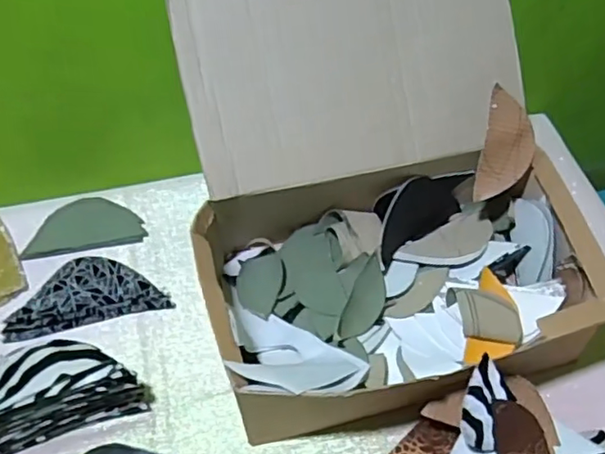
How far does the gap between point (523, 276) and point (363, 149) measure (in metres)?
0.202

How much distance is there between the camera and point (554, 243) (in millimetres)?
555

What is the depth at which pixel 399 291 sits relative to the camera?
1.864 feet

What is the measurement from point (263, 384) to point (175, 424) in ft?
0.456

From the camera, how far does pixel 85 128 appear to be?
655 mm

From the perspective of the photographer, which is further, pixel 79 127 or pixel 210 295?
pixel 79 127

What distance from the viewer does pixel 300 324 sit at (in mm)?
554

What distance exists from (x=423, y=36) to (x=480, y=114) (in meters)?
0.092

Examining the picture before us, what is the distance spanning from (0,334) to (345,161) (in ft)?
1.168

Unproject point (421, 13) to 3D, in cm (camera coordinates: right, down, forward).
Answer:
(11.1, -20.0, 56.3)

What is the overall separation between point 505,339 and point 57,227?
465 mm

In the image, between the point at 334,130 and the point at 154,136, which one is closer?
the point at 334,130

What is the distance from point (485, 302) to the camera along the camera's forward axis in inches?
21.19

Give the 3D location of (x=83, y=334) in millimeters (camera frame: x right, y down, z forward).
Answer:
(-201, 100, 583)

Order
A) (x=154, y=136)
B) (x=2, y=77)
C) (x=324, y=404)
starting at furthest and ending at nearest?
(x=154, y=136) > (x=2, y=77) > (x=324, y=404)

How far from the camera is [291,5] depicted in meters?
0.554

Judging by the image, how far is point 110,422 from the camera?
53.7cm

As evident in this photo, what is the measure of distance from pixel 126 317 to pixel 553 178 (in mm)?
428

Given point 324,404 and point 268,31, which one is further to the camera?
point 268,31

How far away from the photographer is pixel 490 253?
0.582 meters

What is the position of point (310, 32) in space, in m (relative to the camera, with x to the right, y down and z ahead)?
(0.008, -0.178, 0.560)

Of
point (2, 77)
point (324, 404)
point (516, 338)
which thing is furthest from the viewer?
point (2, 77)

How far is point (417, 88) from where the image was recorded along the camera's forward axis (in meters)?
0.568
